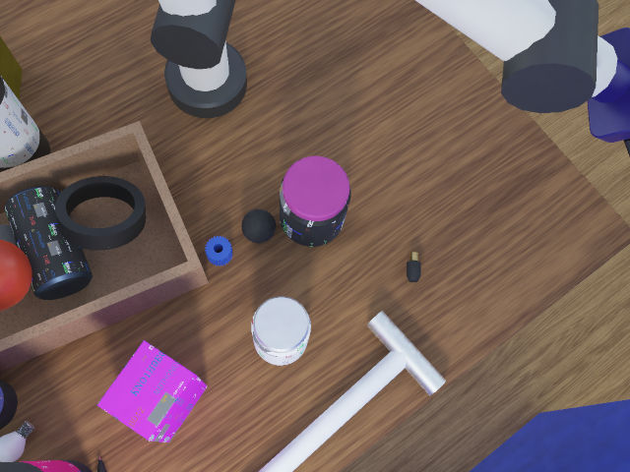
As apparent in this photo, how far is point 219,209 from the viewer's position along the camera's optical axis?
83.2 cm

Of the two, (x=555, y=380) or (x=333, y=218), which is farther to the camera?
(x=555, y=380)

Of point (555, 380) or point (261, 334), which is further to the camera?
point (555, 380)

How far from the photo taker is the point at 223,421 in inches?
29.52

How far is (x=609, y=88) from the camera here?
65.4 centimetres

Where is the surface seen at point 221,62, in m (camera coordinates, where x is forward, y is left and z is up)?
(0.807, 0.116, 0.216)

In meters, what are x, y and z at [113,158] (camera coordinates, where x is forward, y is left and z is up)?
(0.811, 0.252, 0.097)

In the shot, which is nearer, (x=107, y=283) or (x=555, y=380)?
(x=107, y=283)

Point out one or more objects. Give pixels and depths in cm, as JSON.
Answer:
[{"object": "bulb", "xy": [15, 442], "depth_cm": 70.5}, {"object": "jar", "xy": [281, 329], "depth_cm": 68.7}, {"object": "can", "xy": [46, 244], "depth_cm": 73.4}, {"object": "gear", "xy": [216, 246], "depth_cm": 79.9}]

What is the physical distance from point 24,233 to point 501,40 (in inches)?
21.67

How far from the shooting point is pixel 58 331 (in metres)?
0.714

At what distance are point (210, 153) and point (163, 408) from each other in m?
0.357

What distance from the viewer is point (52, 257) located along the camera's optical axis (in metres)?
0.730

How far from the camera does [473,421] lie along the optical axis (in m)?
1.511

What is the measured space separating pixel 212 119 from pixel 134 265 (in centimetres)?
22.2

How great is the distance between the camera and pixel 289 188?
73.4 cm

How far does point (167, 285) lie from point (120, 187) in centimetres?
13.6

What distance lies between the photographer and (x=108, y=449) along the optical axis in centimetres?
73.3
